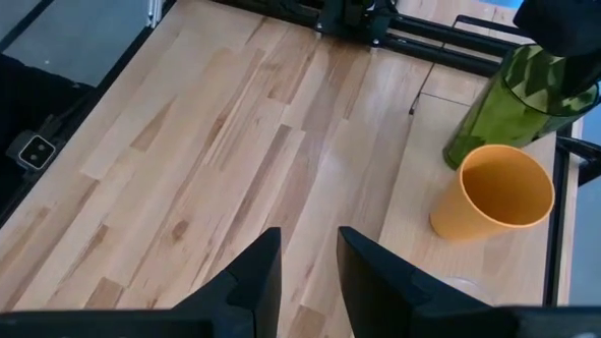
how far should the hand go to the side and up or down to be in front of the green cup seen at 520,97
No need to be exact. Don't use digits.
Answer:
Twenty-four centimetres to the right / two centimetres up.
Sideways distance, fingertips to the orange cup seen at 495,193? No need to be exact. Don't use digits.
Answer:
Twenty-three centimetres to the right.
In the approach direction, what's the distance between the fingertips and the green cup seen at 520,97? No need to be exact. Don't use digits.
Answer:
Twenty-six centimetres.
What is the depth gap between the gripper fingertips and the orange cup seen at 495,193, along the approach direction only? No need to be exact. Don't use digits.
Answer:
Twenty-five centimetres.
